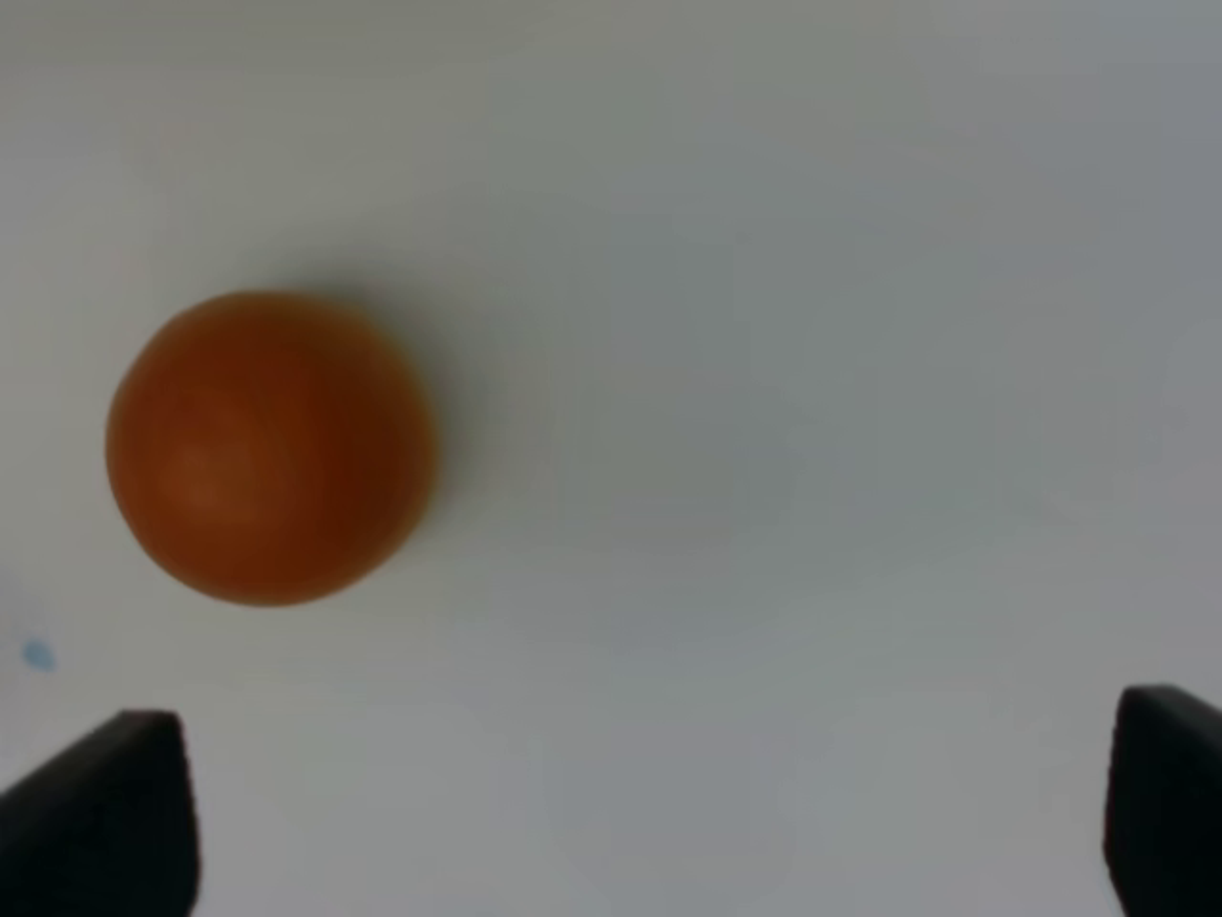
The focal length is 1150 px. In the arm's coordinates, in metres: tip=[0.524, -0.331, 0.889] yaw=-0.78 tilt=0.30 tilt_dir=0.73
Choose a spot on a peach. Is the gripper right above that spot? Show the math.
Peach: at (268, 446)
Where the gripper would land: (613, 533)
Offset right in the image ≈ -0.068 m
Offset up in the image ≈ 0.025 m
Image right, in the arm's axes = (cos(yaw), sin(yaw)) = (cos(-0.78), sin(-0.78)) = (0.711, -0.703)
Image up, in the arm's axes = (-sin(yaw), cos(yaw)) = (0.703, 0.711)
Move = offset right × image right + offset up × image up = -0.068 × (0.711, -0.703) + 0.025 × (0.703, 0.711) = (-0.031, 0.066) m
New position = tip + move = (0.524, -0.331) + (-0.031, 0.066) = (0.493, -0.265) m
Length of the move = √((-0.031)² + 0.066²) = 0.073 m
Lined up (within 0.02 m)? 0.073 ≥ 0.02, so no
